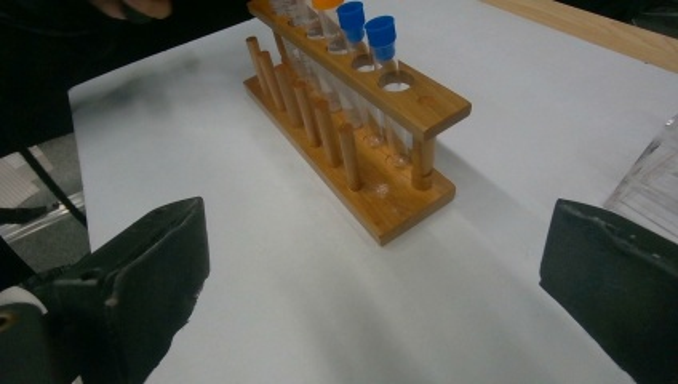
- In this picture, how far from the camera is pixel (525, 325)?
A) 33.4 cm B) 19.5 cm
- B
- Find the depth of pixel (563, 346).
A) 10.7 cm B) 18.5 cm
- B
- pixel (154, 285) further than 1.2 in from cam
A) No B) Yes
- B
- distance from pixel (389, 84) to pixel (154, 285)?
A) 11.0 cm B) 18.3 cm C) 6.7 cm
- B
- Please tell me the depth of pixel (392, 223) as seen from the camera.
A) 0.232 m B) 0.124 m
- A
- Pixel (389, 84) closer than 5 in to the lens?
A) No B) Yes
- A
